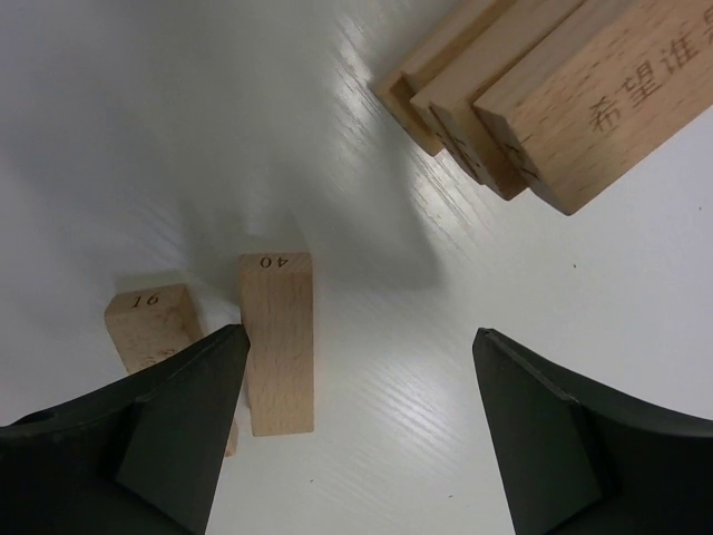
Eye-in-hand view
**Compute the depth of the surface at (248, 71) in camera coordinates.
A. 12.2cm
B. 20.7cm
C. 7.2cm**
A

**how far apart the surface at (311, 206) and the surface at (597, 225)
A. 11.0cm
B. 5.6cm**
A

**Camera-to-surface at (516, 200) range?
A. 33.0cm
B. 22.7cm
C. 15.6cm**
C

**For the surface at (90, 375) and the surface at (592, 68), whose distance to the camera is larger?
A. the surface at (592, 68)
B. the surface at (90, 375)**
B

